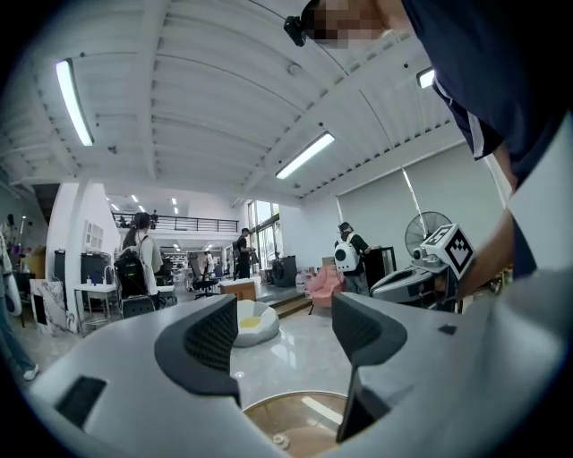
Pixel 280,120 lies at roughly 1.59 metres from the camera.
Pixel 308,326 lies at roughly 1.89 metres from the camera.
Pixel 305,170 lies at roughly 2.89 metres from the camera.
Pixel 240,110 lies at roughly 1.35 metres from the camera.
